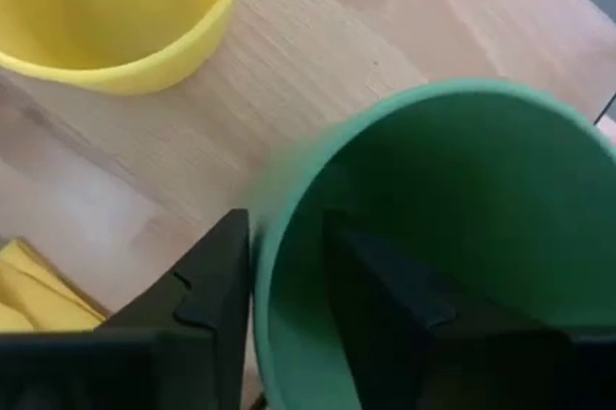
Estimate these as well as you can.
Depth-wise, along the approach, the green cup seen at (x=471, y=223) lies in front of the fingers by 0.041 meters.
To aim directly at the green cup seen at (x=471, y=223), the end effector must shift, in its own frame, down.
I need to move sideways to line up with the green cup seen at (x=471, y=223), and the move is 0.062 meters to the right.
